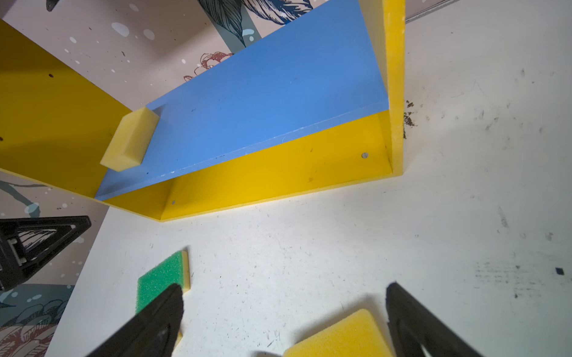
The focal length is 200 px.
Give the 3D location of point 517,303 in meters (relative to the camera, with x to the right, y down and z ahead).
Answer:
(0.216, 0.109, 0.193)

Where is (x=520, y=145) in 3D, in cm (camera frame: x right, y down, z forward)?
(27.3, -3.6, 23.9)

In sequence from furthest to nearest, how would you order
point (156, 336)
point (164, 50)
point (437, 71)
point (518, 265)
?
1. point (164, 50)
2. point (437, 71)
3. point (518, 265)
4. point (156, 336)

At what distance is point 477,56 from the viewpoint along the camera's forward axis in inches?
12.06

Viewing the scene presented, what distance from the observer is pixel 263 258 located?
0.328 meters

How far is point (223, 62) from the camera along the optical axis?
0.354 metres

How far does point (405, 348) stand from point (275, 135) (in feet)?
0.606

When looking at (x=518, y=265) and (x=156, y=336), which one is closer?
(x=156, y=336)

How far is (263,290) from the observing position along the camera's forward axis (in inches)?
12.08

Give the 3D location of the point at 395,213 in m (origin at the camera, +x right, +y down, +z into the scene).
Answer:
(0.144, 0.042, 0.270)

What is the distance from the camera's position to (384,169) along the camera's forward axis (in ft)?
0.946

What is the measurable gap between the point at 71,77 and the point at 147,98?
0.266 metres

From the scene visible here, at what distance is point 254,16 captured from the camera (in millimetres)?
439

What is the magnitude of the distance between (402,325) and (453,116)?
30.8 cm

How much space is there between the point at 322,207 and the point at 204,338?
0.262 meters

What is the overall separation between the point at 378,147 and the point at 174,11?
19.52 inches

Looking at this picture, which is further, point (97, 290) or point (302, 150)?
point (97, 290)

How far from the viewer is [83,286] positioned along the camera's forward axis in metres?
0.527

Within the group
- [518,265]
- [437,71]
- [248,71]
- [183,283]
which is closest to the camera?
[518,265]

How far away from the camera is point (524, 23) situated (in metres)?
0.294

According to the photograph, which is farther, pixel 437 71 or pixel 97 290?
pixel 97 290

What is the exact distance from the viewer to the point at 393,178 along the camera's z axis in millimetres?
289

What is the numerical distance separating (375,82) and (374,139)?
13.7 cm
